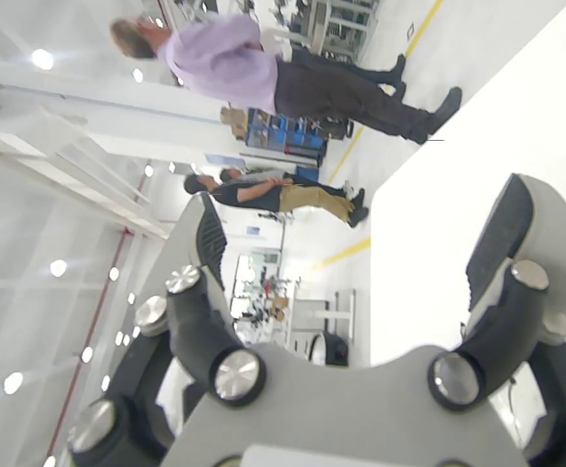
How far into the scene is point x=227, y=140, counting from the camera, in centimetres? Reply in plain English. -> Point x=227, y=140 appears at a camera distance of 584 cm.
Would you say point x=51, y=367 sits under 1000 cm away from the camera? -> yes
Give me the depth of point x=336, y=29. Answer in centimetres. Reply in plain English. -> The estimated depth of point x=336, y=29 from the camera is 353 cm.
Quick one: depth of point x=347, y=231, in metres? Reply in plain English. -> The depth of point x=347, y=231 is 3.54 m.
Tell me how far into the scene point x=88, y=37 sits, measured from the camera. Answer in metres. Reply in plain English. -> The distance from the camera to point x=88, y=37 is 4.46 m.
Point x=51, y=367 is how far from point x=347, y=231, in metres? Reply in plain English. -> The 3D distance between point x=347, y=231 and point x=51, y=367 comes to 4.99 m.
